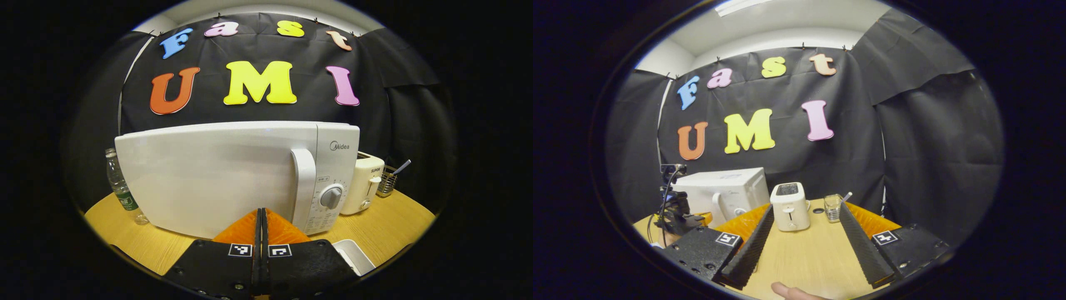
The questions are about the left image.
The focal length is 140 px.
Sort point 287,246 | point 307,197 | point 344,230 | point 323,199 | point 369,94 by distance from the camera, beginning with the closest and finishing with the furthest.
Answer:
point 287,246, point 307,197, point 323,199, point 344,230, point 369,94

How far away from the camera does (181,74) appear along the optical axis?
0.49 meters

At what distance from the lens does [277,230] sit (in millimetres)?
97

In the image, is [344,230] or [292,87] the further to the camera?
[292,87]

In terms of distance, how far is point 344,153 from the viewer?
0.493 feet

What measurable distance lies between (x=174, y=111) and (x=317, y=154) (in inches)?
26.58

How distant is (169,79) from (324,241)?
874 mm

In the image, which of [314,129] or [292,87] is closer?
[314,129]

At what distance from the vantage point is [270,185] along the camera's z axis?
0.15 m

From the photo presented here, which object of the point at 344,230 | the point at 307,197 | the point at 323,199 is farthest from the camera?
the point at 344,230

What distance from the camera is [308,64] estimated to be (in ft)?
1.83

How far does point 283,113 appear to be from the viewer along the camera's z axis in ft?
1.99

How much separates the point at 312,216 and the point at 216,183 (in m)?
0.15

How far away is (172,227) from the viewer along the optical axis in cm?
17.1

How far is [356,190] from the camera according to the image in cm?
22.4

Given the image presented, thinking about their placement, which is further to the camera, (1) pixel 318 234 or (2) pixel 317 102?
(2) pixel 317 102

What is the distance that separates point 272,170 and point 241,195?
2.08 inches

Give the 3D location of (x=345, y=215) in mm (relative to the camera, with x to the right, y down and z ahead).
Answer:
(206, 182, 255)

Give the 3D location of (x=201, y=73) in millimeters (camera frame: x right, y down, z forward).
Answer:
(-328, -452, 518)

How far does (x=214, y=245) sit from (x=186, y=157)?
0.11 meters

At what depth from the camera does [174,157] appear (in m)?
0.13

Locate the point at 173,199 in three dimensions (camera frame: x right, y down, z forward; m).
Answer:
(-0.132, 0.080, 0.149)

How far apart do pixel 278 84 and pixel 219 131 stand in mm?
581
